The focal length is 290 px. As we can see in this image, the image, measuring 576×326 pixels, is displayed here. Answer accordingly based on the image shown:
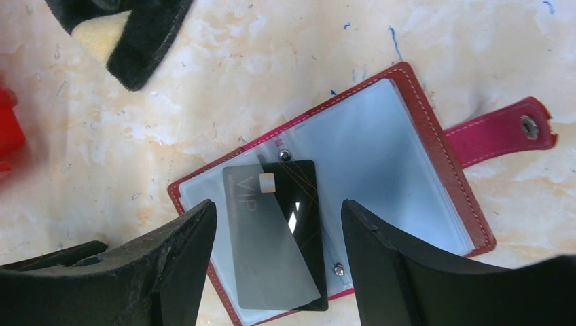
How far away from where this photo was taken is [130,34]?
0.588ft

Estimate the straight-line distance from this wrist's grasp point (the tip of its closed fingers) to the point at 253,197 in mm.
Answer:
29

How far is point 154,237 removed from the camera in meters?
0.10

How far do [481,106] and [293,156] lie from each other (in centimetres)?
9.9

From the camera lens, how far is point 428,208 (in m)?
0.15

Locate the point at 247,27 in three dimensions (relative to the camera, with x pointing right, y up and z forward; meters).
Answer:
(-0.024, 0.080, 0.170)

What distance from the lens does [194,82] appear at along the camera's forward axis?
0.18m

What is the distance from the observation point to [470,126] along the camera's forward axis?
0.476 feet

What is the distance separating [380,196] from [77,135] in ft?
0.69

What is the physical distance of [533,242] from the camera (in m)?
0.14

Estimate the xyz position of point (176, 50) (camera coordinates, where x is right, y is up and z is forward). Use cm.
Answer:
(-7.0, 7.1, 18.2)

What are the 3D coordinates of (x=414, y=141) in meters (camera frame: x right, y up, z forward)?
(0.065, 0.012, 0.152)

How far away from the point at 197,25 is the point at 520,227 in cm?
21.0

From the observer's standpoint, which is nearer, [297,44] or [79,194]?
[297,44]

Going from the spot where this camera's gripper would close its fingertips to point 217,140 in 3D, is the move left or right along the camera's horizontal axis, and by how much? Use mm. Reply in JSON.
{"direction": "left", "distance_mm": 40}

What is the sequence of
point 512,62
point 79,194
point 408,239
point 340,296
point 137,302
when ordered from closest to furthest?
point 137,302 < point 408,239 < point 512,62 < point 340,296 < point 79,194

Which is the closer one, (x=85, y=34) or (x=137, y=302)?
(x=137, y=302)

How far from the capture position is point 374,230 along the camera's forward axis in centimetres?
10.1

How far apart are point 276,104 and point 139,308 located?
125mm

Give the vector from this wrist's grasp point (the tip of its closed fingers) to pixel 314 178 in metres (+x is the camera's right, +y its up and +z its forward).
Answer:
(0.019, 0.013, 0.014)

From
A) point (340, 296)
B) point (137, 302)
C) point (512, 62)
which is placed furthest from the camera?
point (340, 296)

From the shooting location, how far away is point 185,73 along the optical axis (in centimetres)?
18.2

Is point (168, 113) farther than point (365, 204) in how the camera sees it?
Yes

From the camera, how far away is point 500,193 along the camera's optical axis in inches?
5.75

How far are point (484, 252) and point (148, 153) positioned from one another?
207 mm

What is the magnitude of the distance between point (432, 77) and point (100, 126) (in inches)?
8.37

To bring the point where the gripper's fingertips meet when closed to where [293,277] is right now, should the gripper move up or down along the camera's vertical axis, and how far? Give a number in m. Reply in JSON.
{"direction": "down", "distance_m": 0.045}
